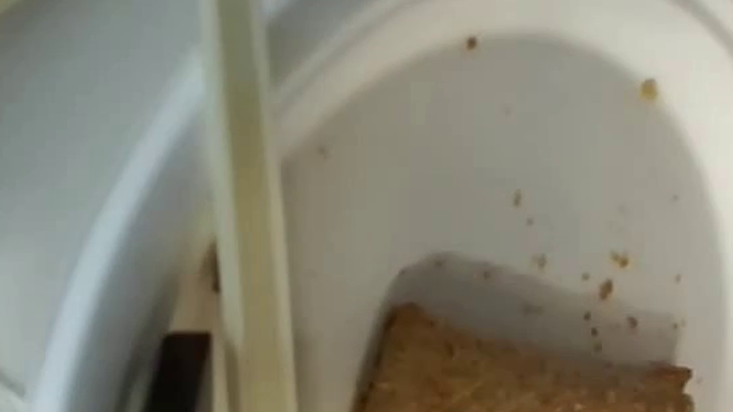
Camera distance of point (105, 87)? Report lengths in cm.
approximately 14.9 cm
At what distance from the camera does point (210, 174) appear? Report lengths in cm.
approximately 14.3 cm
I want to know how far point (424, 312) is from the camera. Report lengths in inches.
approximately 7.5 in
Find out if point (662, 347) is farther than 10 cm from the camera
yes
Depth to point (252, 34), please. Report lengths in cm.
approximately 14.0 cm
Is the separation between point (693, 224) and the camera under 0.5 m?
yes
